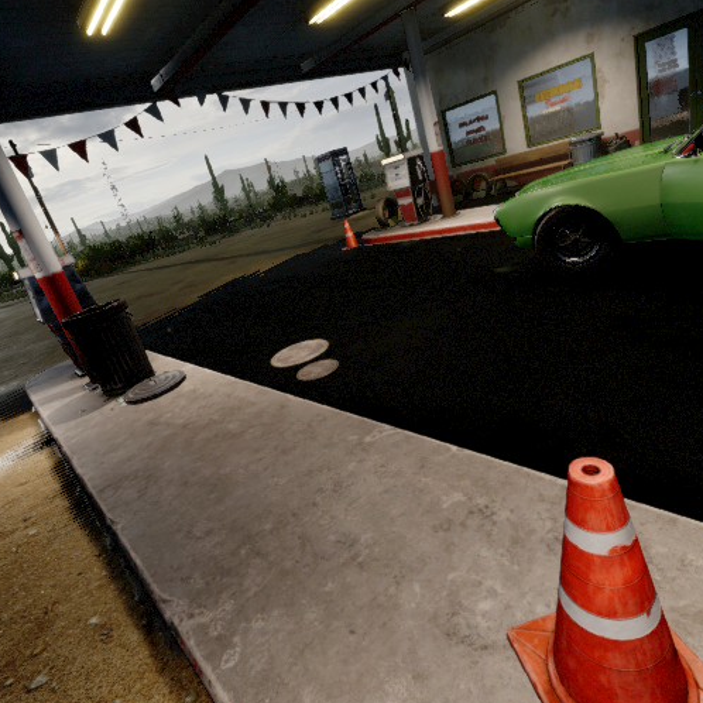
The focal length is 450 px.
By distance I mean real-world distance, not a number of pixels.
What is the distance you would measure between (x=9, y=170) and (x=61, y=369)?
3208mm

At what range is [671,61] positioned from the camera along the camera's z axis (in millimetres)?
8922

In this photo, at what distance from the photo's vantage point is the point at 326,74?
1088 cm

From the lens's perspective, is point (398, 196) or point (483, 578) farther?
point (398, 196)

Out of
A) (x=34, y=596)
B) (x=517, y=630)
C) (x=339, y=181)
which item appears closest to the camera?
(x=517, y=630)

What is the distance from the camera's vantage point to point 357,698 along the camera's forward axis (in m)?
1.39

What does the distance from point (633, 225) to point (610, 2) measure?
8095 millimetres

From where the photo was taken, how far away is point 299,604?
1.75 meters

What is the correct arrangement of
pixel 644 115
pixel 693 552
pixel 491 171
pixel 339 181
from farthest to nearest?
1. pixel 339 181
2. pixel 491 171
3. pixel 644 115
4. pixel 693 552

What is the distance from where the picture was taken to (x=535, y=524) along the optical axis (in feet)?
5.89

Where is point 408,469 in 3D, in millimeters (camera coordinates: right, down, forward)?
(287, 594, 2315)

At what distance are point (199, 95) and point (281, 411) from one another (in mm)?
8338

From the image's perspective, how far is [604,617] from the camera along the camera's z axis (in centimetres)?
105

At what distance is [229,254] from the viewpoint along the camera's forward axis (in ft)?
59.2

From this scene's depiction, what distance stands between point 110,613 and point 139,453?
1288mm

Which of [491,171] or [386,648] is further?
[491,171]

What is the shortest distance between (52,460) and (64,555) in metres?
1.76

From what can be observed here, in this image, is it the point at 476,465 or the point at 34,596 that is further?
the point at 34,596

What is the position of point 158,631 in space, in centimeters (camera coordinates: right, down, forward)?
(-88, 127, 206)

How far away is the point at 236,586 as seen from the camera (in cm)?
192

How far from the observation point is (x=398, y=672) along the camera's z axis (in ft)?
4.69

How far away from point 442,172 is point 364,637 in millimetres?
9194

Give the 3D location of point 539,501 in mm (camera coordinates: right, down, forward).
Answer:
(770, 614, 1894)
